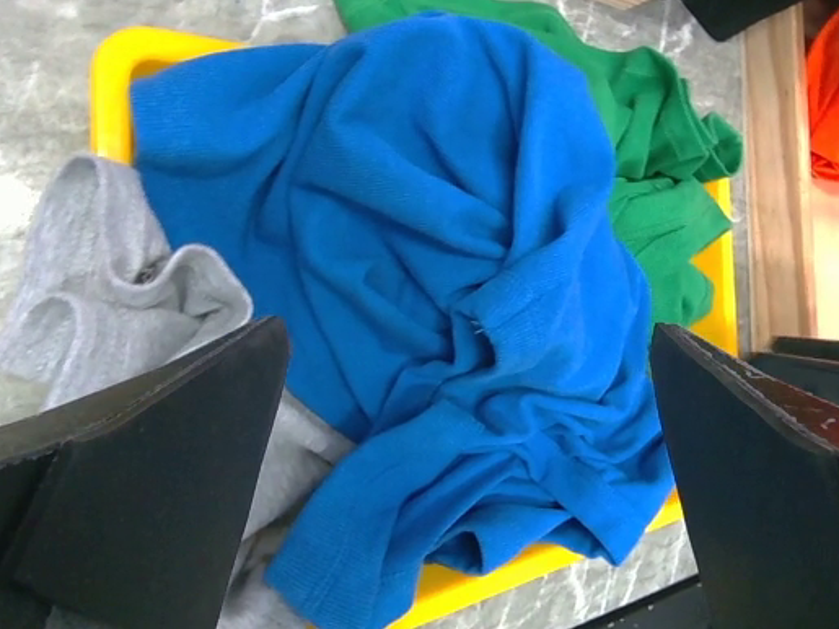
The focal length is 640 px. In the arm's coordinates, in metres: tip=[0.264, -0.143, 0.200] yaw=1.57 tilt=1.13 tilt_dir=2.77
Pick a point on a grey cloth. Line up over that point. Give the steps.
Grey cloth: pixel (109, 303)
Spot straight below the gripper: (233, 331)
Error right in the picture ≈ -0.061 m
Error up in the picture ≈ 0.008 m
Picture right, in the arm's axes = (cos(yaw), sin(yaw)) = (cos(1.57), sin(1.57)) = (0.001, 1.000)
Picture up, in the arm's axes = (-sin(yaw), cos(yaw)) = (-1.000, 0.001)
Move = error right × picture right + error up × picture up = -0.061 × (0.001, 1.000) + 0.008 × (-1.000, 0.001) = (-0.008, -0.061) m
Goal = tip + move = (0.264, -0.143) + (-0.008, -0.061) = (0.256, -0.204) m
Length of the move = √((-0.008)² + (-0.061)²) = 0.062 m
Already lined up (within 0.02 m)? 0.062 ≥ 0.02, so no
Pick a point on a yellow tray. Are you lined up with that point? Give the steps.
Yellow tray: pixel (139, 51)
Spot straight below the gripper: (233, 331)
Error right in the picture ≈ -0.057 m
Error up in the picture ≈ 0.098 m
Picture right, in the arm's axes = (cos(yaw), sin(yaw)) = (cos(1.57), sin(1.57)) = (0.001, 1.000)
Picture up, in the arm's axes = (-sin(yaw), cos(yaw)) = (-1.000, 0.001)
Move = error right × picture right + error up × picture up = -0.057 × (0.001, 1.000) + 0.098 × (-1.000, 0.001) = (-0.098, -0.057) m
Goal = tip + move = (0.264, -0.143) + (-0.098, -0.057) = (0.166, -0.200) m
Length of the move = √((-0.098)² + (-0.057)²) = 0.113 m
Lined up (within 0.02 m)? 0.113 ≥ 0.02, so no
